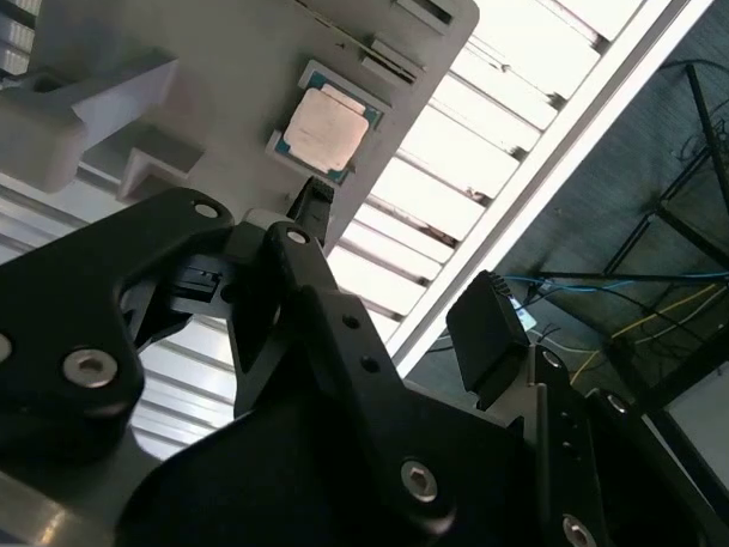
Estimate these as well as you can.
Which of the tray near (229, 49) and the spot at pixel (279, 432) is the camera farther from? Use a full sentence. As for the tray near (229, 49) and the spot at pixel (279, 432), the farther away is the tray near (229, 49).
the depth at the cpu near (326, 131)? Use a full sentence. The depth of the cpu near (326, 131) is 29.1 centimetres.
Next, the distance between the spot at pixel (217, 64) and the tray near (229, 49). Use a full sentence. The vector from the spot at pixel (217, 64) to the tray near (229, 49) has a length of 1.1 centimetres.
Does the spot at pixel (436, 295) sit beyond the 26 centimetres mark from the camera? True or false? true
